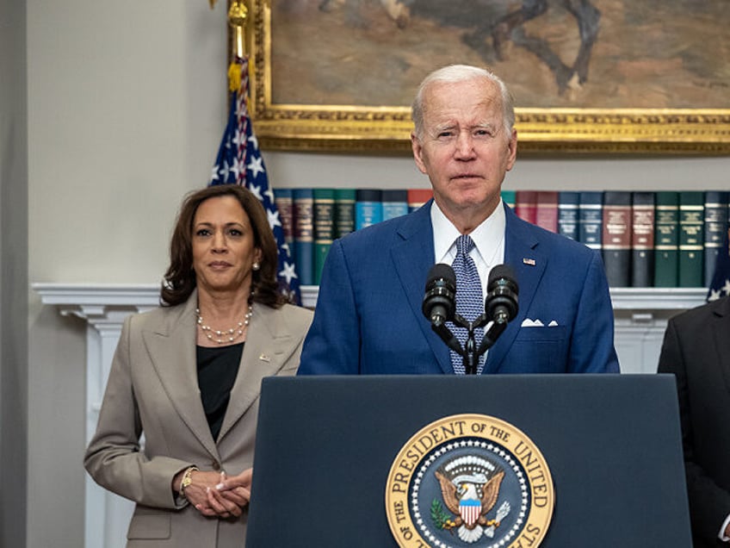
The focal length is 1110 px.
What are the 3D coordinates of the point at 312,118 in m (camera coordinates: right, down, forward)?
(-0.25, -0.72, 5.18)

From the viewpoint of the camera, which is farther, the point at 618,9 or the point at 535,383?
the point at 618,9

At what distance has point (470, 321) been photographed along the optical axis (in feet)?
7.10

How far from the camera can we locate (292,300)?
4.05 m

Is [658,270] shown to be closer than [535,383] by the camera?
No

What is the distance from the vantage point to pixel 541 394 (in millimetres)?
1640

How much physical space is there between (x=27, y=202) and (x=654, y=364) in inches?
118

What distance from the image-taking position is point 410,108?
5164mm

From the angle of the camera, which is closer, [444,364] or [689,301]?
[444,364]

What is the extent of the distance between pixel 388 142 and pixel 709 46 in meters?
1.58

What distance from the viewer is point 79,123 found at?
17.1 ft

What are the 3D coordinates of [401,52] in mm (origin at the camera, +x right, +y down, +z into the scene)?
(172, -1040, 5219)

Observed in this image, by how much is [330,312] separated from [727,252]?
3172mm

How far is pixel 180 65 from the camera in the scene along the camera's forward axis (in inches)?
207

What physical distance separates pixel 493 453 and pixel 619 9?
4.07 metres

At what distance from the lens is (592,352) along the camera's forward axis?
7.23 feet

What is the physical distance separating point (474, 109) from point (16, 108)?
131 inches

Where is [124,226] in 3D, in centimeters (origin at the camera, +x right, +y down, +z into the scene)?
(-113, -22, 521)

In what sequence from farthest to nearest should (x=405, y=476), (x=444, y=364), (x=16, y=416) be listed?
(x=16, y=416) → (x=444, y=364) → (x=405, y=476)

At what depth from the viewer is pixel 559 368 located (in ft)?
7.25

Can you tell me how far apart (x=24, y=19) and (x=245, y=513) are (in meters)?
2.95

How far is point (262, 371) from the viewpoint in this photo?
343cm

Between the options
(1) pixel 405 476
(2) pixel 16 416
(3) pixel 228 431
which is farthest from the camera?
(2) pixel 16 416
